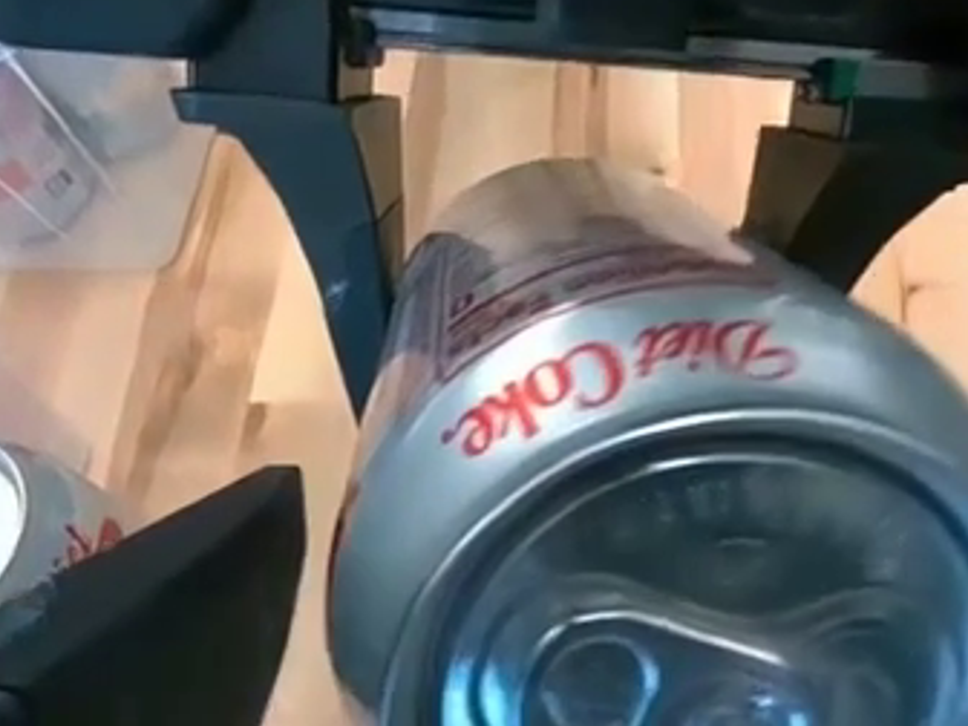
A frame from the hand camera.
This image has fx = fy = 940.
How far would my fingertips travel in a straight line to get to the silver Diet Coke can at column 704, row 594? The silver Diet Coke can at column 704, row 594 sits 3.1 cm from the gripper's fingertips.
